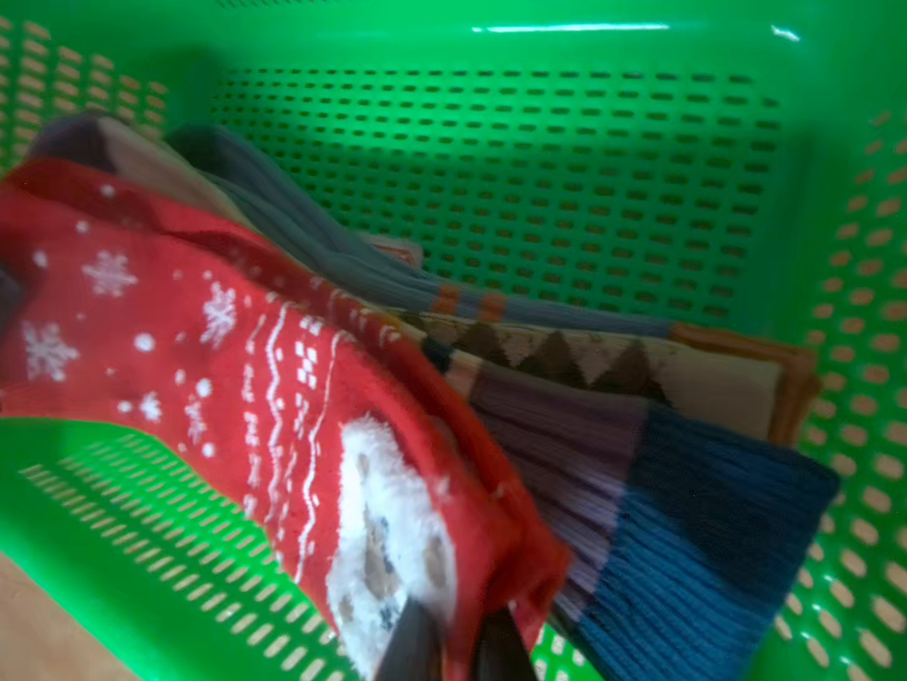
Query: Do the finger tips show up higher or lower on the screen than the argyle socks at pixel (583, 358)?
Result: Lower
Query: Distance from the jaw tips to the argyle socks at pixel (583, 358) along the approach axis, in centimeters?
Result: Roughly 5.8 cm
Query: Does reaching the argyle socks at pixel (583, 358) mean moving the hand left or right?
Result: Right
